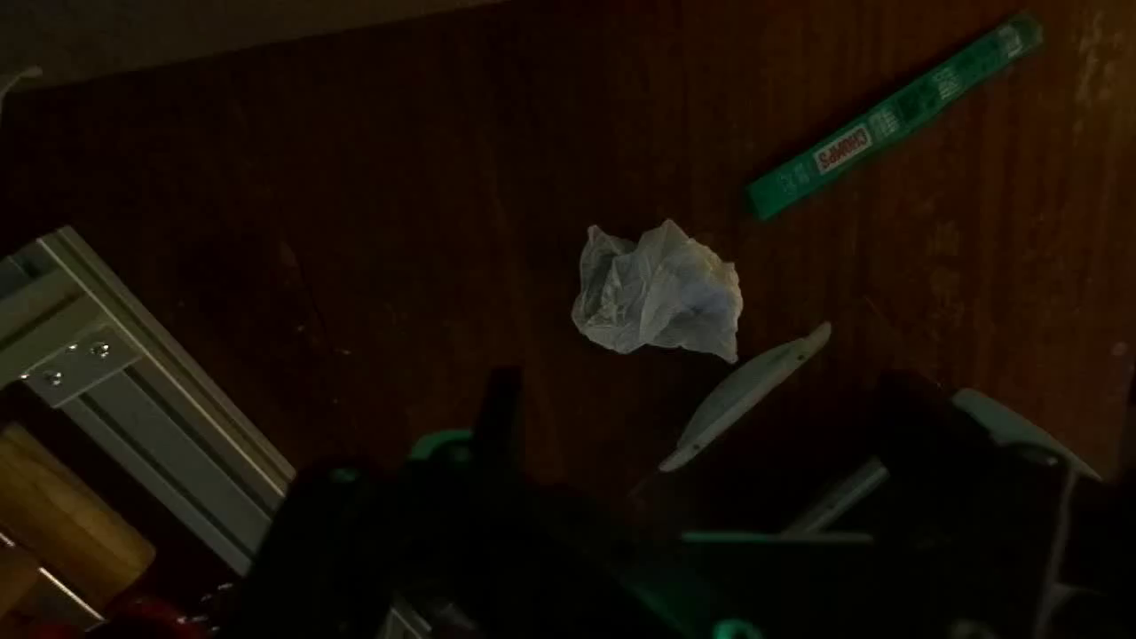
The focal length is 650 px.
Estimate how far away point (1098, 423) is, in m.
0.702
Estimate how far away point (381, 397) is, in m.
0.567
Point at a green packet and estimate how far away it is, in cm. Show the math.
Position in the image: (892, 119)
Edge pixels: (883, 99), (907, 136)
Span in the image = √((907 - 883)² + (136 - 99)²) = 44 px
True span ≈ 3.5 cm
Distance = focal length · true span / span in the image = 650 · 3.5 / 44 = 51.7 cm
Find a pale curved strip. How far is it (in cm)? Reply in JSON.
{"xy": [745, 400], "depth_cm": 57.1}
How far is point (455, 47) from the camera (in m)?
0.464
